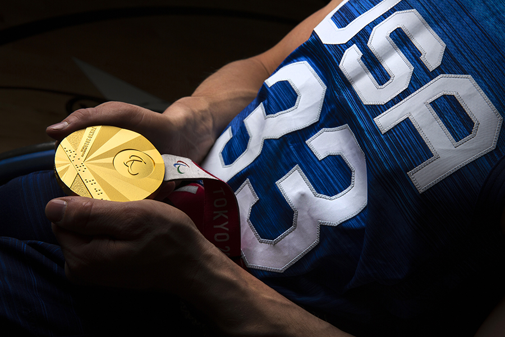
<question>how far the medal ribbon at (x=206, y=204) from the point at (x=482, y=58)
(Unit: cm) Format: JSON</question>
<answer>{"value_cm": 22.1}</answer>
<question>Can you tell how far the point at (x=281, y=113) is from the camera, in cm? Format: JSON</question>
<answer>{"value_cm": 35.3}</answer>
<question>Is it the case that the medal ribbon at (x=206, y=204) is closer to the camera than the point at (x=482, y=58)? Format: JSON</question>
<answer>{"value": false}</answer>
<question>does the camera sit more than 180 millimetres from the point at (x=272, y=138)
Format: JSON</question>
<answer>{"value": true}</answer>
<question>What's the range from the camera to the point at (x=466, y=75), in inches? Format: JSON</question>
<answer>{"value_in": 11.2}</answer>
